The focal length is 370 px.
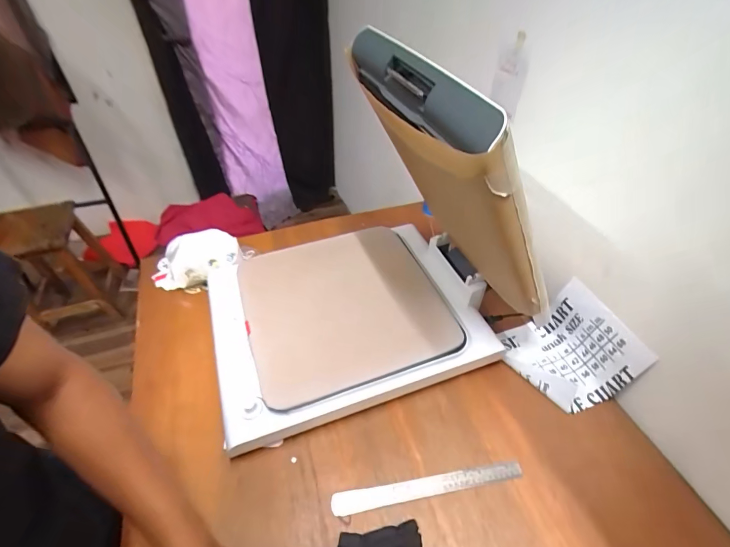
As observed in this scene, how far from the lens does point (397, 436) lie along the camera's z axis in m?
0.68

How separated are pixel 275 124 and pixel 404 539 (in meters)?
2.14

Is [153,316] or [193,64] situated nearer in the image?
[153,316]

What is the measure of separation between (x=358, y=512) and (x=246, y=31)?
1.99 m

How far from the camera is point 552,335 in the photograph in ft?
2.77

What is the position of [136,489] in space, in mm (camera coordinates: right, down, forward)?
(-235, 222, 378)

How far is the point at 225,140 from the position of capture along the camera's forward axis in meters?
2.13

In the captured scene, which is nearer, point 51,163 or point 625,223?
point 625,223

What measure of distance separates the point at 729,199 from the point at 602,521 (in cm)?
111.7

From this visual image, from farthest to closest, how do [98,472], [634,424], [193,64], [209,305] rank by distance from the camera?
[193,64], [209,305], [634,424], [98,472]

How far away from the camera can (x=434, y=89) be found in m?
0.48

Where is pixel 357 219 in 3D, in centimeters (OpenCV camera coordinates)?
(-2.3, -17.2, 117.4)

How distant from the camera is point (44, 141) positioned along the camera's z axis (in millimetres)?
1604

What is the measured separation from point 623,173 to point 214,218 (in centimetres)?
150.7

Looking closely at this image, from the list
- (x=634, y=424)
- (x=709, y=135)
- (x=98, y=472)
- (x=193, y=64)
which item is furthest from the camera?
(x=193, y=64)

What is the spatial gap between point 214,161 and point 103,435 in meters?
2.01

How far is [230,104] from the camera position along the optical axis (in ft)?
6.62

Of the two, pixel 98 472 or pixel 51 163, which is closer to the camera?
pixel 98 472

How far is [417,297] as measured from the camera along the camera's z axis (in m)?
0.80

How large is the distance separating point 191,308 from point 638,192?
1.46 metres

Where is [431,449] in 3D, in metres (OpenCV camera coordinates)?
(0.120, 0.318, 0.664)

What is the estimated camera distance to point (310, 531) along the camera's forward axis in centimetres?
59.3

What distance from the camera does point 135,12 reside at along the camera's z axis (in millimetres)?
1590
